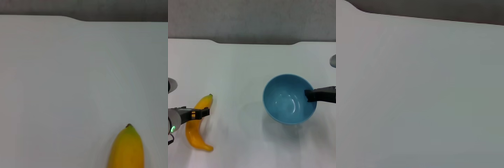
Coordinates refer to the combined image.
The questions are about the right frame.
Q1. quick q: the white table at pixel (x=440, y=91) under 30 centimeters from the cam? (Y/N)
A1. N

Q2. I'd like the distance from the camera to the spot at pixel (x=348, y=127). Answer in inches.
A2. 16.4 inches.

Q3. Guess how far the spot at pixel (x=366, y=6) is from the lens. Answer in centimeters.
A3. Estimated at 61.6 centimeters.

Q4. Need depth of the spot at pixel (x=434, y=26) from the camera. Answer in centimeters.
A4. About 51.2 centimeters from the camera.

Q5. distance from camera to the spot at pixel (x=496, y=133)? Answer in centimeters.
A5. The depth is 38.8 centimeters.

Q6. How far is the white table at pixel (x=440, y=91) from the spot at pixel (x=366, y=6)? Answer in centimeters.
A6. Best guess: 22.5 centimeters.

